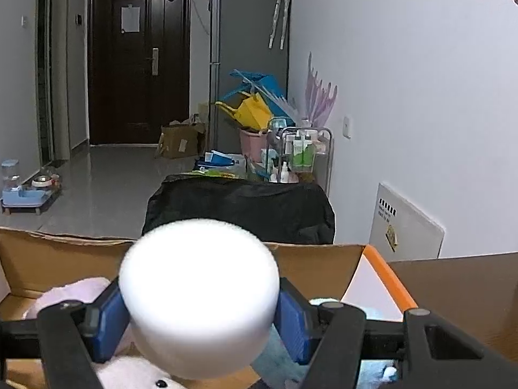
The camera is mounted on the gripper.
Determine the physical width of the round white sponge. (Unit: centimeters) The true width of the round white sponge is 5.0 centimeters.
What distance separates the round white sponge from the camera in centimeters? Seen from the camera, the round white sponge lies at a depth of 11.8 centimeters.
